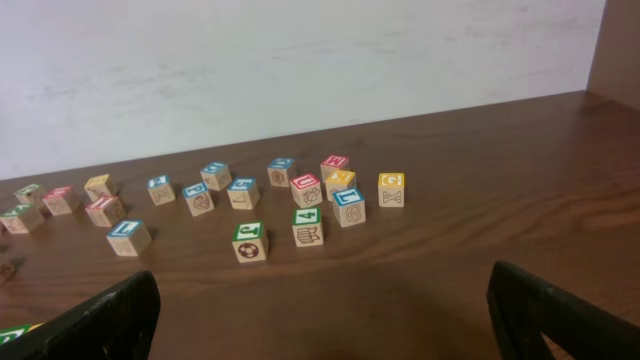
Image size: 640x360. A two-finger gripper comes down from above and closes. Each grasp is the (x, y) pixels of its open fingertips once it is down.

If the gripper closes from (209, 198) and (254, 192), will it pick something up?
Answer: No

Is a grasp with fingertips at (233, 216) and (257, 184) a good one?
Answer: Yes

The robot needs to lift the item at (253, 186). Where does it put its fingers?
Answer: [[232, 216], [258, 184]]

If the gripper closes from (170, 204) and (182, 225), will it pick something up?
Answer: No

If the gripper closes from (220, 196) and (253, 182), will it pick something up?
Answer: No

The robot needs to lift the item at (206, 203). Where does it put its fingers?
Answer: [[182, 212], [218, 197]]

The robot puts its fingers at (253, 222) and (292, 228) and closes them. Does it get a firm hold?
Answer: No

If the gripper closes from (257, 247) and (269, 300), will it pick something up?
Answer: No

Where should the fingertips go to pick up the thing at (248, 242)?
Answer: [[230, 250], [277, 245]]

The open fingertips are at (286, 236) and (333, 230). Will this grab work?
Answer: Yes

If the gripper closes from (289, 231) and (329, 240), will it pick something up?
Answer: Yes

